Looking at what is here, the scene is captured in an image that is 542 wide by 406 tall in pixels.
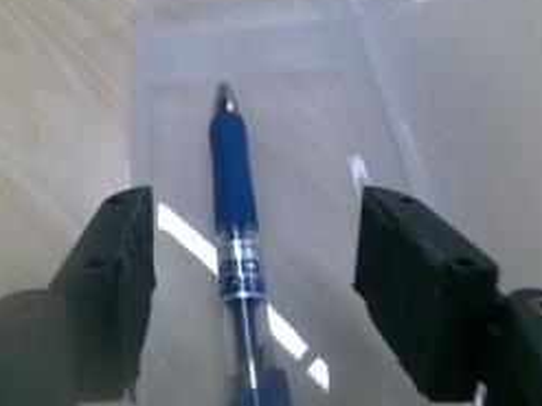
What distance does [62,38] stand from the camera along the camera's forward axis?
18.1 cm

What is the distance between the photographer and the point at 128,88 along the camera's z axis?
167 mm

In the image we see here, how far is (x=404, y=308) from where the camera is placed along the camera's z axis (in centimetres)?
8.4

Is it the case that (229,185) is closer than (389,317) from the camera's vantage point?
No

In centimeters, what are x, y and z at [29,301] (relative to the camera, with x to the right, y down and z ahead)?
(-3.3, 1.4, 6.2)

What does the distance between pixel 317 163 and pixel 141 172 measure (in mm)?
55

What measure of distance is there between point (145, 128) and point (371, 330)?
9.5cm

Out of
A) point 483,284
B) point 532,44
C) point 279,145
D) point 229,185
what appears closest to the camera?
point 483,284

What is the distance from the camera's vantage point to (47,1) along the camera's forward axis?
0.634 feet

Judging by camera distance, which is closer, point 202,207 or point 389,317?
point 389,317

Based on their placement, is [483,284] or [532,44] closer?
[483,284]

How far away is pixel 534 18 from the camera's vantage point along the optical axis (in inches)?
7.39

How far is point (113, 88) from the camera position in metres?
0.17

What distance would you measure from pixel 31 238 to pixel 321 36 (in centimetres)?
12.5

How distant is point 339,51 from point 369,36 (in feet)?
0.05

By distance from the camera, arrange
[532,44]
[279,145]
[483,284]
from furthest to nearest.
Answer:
[532,44] → [279,145] → [483,284]

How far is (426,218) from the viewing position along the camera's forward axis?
87mm

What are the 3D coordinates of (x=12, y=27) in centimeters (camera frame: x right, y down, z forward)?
(-10.7, -7.3, 18.4)

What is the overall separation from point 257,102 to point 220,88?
1.5cm

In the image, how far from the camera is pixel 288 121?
160 mm

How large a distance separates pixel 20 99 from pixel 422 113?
0.14 meters

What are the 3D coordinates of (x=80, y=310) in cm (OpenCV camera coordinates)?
(-2.7, 1.5, 6.6)

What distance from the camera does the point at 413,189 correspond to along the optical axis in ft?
0.48
